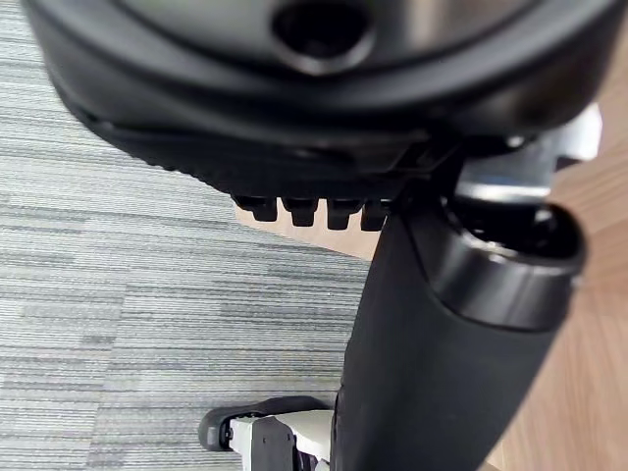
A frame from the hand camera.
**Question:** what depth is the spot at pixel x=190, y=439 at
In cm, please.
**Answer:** Estimated at 44.1 centimetres.

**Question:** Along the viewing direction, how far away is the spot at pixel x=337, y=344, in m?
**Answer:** Close to 0.521 metres.

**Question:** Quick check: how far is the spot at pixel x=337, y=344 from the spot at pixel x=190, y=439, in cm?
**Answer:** About 26.4 centimetres, straight-line.

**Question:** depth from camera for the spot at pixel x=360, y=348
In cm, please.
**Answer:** About 7.7 centimetres from the camera.

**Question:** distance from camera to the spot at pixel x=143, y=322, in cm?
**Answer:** It's roughly 48.0 centimetres from the lens.

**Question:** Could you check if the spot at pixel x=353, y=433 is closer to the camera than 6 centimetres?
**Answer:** no

